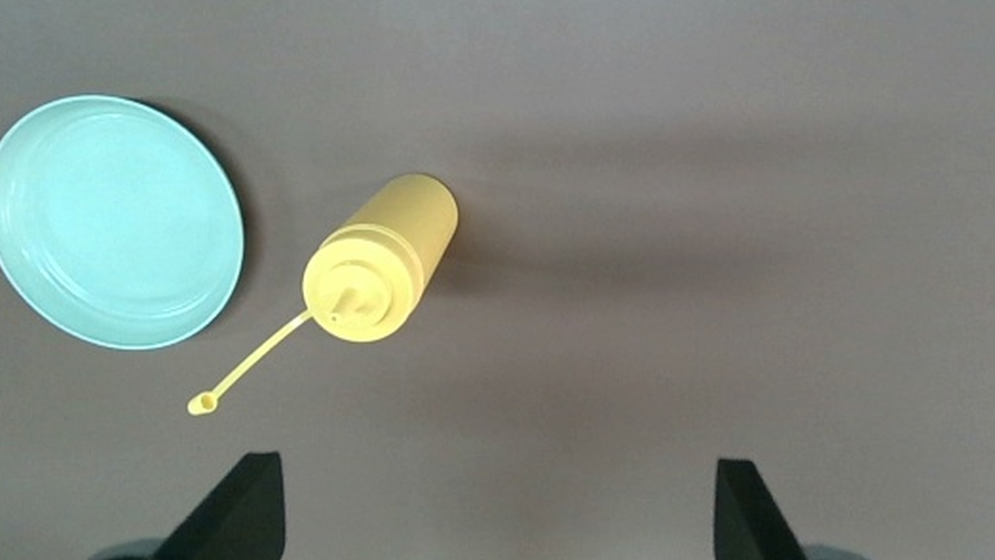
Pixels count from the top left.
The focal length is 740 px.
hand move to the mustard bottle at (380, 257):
Left by 3 in, then up by 0 in, then forward by 9 in.
